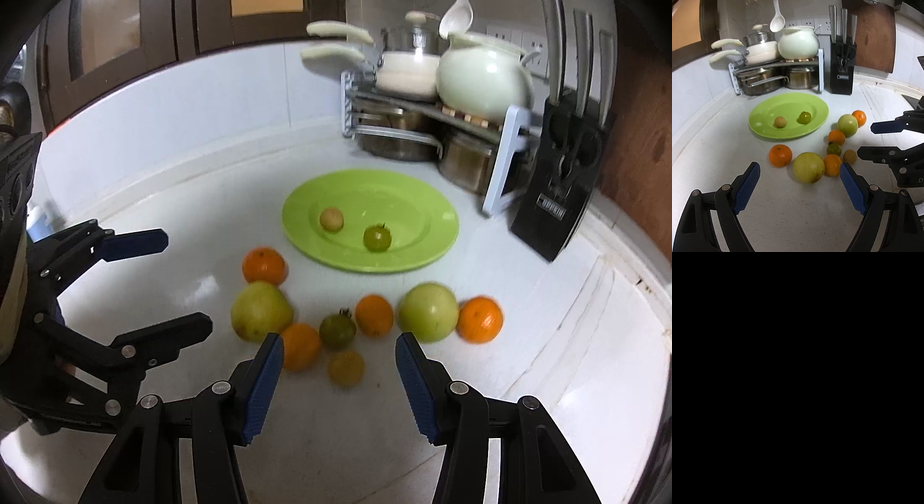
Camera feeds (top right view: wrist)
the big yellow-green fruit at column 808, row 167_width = 1.8 inches
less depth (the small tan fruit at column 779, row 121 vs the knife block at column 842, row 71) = the small tan fruit
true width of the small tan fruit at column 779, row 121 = 1.2 inches
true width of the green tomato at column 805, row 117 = 1.2 inches
